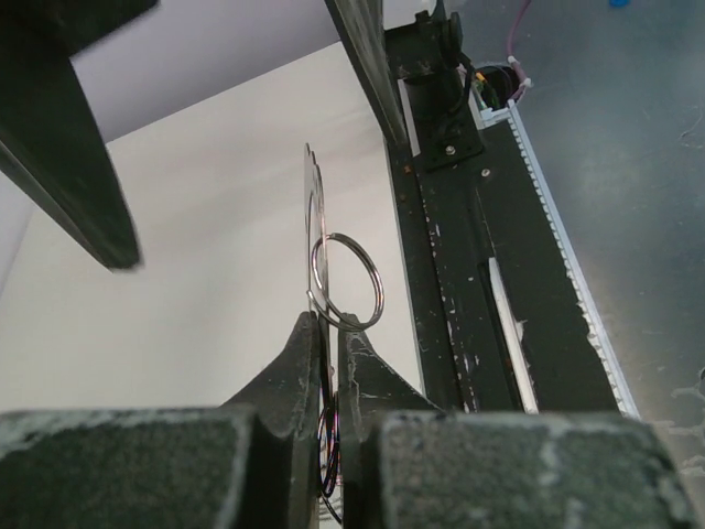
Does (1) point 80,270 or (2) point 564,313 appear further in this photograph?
(1) point 80,270

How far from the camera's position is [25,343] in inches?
27.45

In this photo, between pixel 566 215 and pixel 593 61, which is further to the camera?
pixel 593 61

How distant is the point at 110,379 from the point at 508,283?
19.62 inches

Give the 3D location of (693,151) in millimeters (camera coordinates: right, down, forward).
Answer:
(321, -106, 454)

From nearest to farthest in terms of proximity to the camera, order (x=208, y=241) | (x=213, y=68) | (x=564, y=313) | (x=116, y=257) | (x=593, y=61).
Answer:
1. (x=116, y=257)
2. (x=564, y=313)
3. (x=593, y=61)
4. (x=208, y=241)
5. (x=213, y=68)

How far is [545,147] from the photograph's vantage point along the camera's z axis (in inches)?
20.42

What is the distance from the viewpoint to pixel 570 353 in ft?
1.329

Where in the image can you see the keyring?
(312,209)

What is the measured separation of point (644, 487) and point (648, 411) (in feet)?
1.323

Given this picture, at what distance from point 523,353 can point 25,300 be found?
76.4 centimetres

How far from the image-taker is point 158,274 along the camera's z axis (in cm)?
66.1

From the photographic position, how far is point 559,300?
430 mm

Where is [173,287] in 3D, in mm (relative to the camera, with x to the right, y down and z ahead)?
(-245, 31, 637)

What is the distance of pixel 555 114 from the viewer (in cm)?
53.6

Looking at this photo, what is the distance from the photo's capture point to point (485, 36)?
2.100 feet

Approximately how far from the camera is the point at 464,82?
581mm

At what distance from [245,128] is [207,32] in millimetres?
205
